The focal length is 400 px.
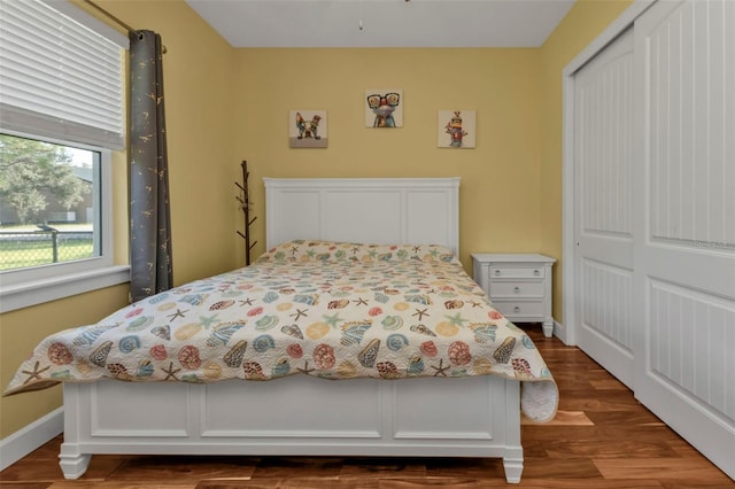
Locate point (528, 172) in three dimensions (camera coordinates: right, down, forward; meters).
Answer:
(1.43, -0.64, 3.55)

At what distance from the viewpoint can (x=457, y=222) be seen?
342 centimetres

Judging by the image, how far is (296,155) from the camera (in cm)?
360

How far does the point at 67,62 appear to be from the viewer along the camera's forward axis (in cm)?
190

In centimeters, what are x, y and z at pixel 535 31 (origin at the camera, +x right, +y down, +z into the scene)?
(135, -171, 321)

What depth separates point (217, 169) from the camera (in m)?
3.31

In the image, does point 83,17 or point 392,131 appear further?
point 392,131

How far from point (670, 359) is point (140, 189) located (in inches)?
109

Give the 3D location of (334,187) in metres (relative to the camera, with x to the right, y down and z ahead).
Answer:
(-0.28, -0.49, 3.47)

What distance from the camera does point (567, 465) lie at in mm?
1575

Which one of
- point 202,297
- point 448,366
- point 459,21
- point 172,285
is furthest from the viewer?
point 459,21

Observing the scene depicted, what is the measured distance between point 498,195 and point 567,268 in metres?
0.90

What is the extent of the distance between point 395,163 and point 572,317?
189 cm

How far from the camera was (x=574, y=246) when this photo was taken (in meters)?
2.93

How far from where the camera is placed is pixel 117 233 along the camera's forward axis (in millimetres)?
2262

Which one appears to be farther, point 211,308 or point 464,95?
point 464,95

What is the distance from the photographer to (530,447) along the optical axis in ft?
5.57

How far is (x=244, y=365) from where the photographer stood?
4.77ft

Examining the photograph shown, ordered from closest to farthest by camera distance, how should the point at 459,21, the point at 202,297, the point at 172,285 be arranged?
the point at 202,297 → the point at 172,285 → the point at 459,21

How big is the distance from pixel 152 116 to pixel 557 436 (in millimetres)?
2586

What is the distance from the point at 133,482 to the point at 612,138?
2936 mm

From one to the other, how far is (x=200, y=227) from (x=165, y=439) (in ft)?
5.98

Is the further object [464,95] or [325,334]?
[464,95]
